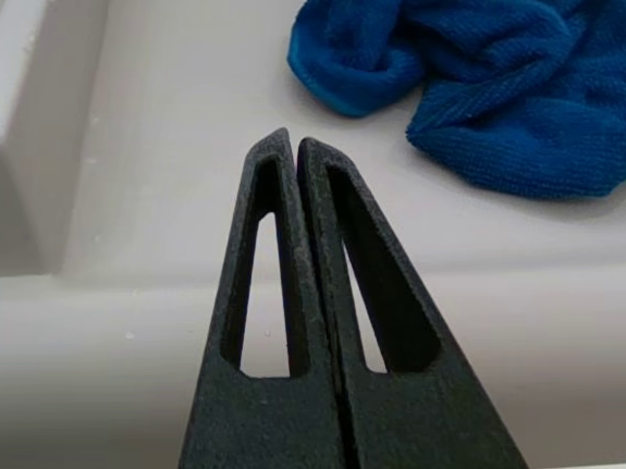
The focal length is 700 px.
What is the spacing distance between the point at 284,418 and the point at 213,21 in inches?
11.16

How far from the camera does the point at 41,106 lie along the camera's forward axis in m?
0.218

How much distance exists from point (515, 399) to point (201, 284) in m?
0.099

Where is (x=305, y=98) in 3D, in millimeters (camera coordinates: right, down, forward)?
(-4, -56, 287)

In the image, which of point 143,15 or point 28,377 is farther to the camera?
point 143,15

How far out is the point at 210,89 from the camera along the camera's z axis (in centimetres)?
28.9

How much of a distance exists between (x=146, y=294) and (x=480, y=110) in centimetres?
13.1

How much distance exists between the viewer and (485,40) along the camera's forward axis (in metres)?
0.258

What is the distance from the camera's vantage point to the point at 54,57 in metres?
0.239

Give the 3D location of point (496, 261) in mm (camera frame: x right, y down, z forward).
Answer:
(57, 8, 227)

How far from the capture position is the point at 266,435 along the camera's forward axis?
0.076m

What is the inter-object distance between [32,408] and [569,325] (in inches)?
6.16

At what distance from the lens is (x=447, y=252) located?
228 millimetres

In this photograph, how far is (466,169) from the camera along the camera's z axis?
248mm

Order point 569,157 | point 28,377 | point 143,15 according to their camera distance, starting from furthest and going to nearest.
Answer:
point 143,15 → point 569,157 → point 28,377

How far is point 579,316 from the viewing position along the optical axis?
21.5 centimetres

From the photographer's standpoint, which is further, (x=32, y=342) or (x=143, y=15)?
(x=143, y=15)

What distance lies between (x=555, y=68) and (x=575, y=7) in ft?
0.160

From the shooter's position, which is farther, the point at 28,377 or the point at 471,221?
the point at 471,221

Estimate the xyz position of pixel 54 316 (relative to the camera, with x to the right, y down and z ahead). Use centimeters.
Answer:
(-7.5, 2.4, 20.0)

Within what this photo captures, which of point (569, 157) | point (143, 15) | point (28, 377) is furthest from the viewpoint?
point (143, 15)

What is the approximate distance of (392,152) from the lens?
262 mm

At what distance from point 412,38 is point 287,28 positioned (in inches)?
2.93
